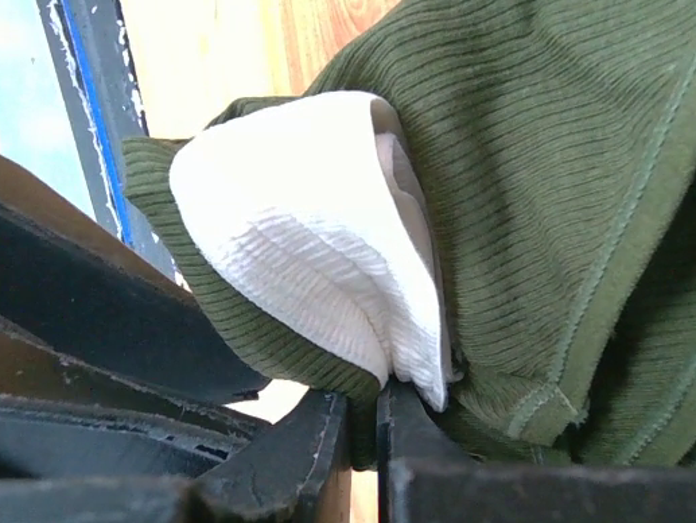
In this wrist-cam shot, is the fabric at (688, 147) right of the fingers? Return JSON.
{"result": true}

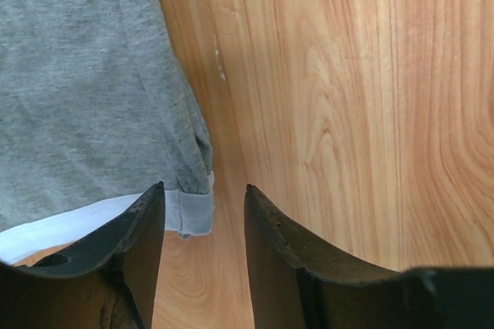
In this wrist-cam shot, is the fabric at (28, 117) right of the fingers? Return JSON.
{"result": false}

